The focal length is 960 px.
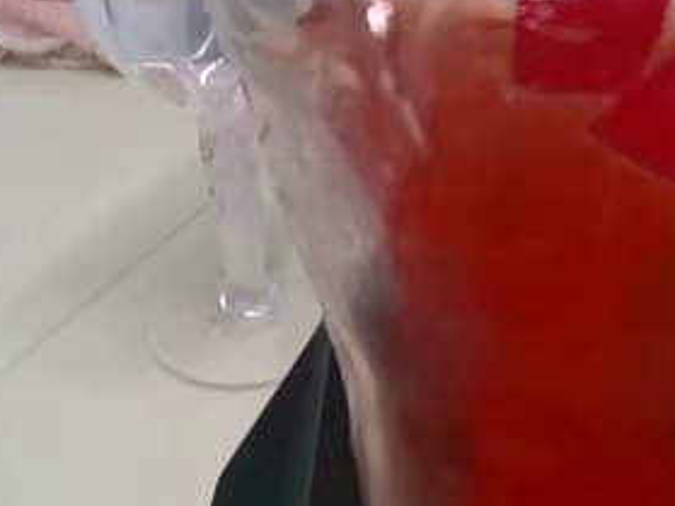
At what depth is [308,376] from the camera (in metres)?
0.076

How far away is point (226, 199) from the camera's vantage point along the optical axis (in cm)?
29.5

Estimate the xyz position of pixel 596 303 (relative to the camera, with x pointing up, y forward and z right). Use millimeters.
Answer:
(-3, 57, 16)

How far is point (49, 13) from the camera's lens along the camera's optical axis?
1.760ft

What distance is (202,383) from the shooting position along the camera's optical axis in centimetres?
30.5

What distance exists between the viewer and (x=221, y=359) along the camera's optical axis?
0.311 m

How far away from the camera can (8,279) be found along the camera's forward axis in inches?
14.20

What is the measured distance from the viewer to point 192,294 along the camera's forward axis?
0.342 metres

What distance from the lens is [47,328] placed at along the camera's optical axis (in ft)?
1.102

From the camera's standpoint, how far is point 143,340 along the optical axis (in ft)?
1.074
